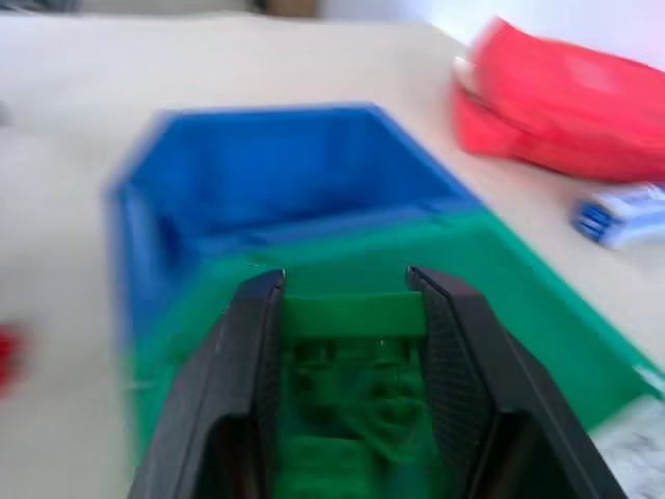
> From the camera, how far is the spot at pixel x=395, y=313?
3.4 in
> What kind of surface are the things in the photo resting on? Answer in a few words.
A pale, light-coloured surface
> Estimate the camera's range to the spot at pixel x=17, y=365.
7.5 in
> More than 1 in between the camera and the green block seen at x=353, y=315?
yes
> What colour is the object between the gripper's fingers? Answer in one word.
Green
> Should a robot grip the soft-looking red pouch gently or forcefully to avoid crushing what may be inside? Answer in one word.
Gently
